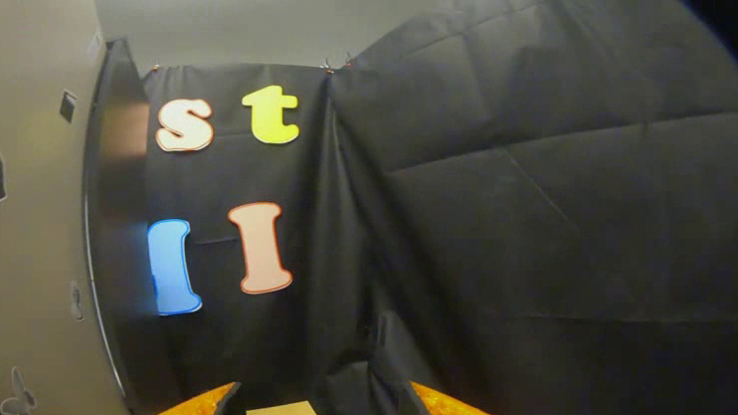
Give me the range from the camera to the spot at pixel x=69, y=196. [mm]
234 mm from the camera.
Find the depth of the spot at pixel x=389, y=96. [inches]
35.5 in, roughly.
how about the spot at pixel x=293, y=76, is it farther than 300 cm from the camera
no
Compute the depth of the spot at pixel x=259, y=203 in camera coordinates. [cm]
95.8 cm or so.
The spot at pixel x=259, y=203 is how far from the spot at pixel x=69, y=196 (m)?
My estimate is 0.724 m.
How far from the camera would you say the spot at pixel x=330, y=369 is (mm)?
Roughly 908 mm from the viewpoint.
